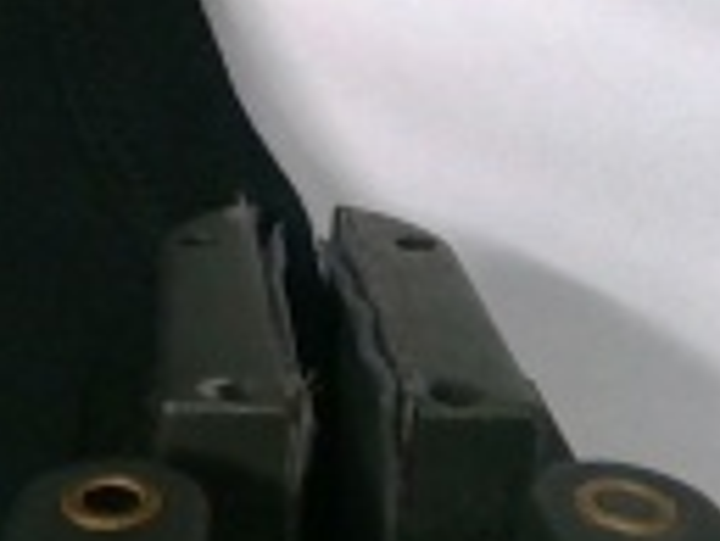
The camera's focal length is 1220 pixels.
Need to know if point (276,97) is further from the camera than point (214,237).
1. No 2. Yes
2

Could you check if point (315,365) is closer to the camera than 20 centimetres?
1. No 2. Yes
2

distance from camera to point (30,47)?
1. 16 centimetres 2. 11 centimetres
2

